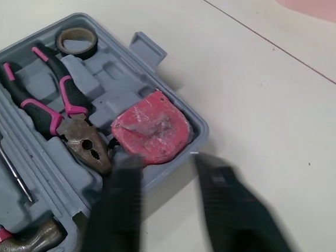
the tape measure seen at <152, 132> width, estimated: 5.5 centimetres
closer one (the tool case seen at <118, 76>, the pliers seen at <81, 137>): the pliers
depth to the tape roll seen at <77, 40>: 24.5 centimetres
